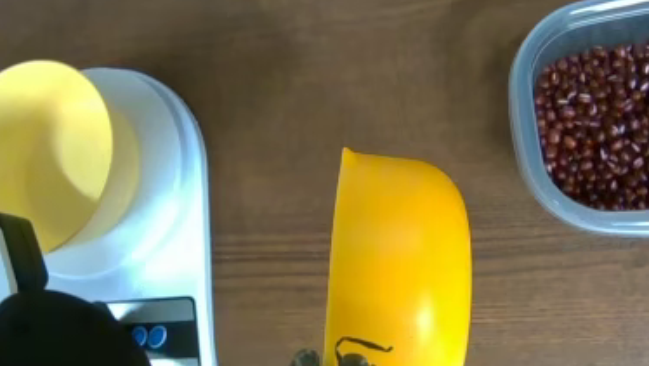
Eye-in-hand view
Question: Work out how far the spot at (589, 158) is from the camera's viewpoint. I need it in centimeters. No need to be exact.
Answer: approximately 29 centimeters

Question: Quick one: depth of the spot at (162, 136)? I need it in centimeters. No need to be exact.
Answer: approximately 37 centimeters

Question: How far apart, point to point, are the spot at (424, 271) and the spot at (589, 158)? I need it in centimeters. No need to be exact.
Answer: approximately 21 centimeters

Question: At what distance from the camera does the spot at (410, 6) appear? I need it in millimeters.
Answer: approximately 378 millimeters

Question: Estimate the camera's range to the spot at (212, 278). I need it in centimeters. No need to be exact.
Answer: approximately 38 centimeters

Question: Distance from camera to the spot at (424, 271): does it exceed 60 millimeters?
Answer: yes

